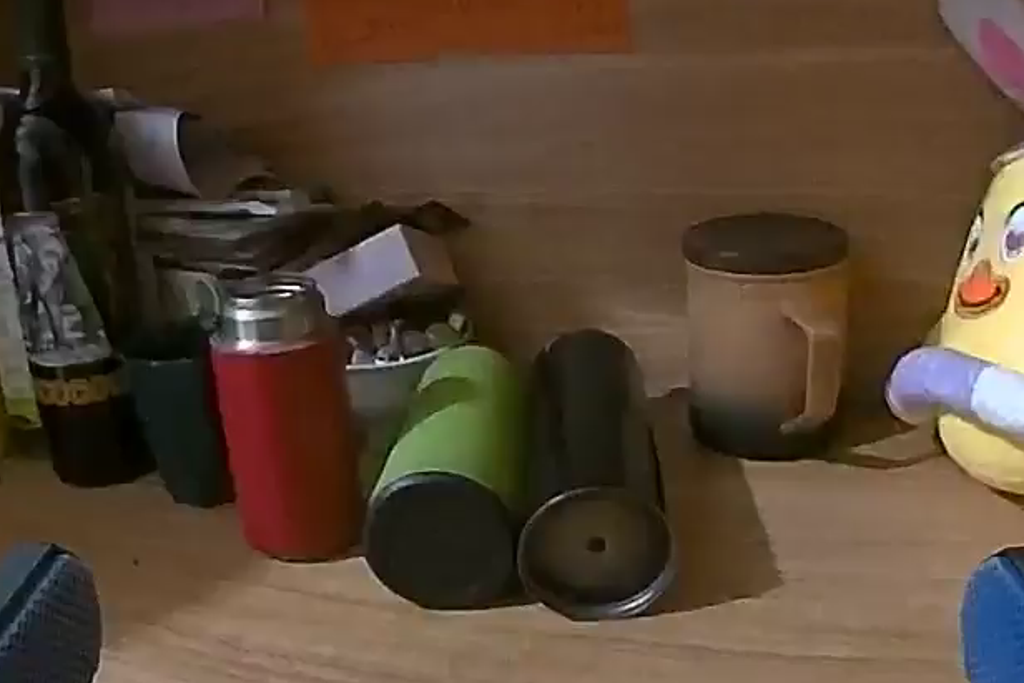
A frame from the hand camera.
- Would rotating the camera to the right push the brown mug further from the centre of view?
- No
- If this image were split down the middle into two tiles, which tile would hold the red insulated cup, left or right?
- Left
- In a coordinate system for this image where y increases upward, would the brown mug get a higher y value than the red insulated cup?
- Yes
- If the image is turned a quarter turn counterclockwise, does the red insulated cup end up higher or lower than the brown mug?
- Lower
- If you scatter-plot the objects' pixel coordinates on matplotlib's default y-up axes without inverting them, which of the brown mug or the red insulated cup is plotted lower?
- The brown mug
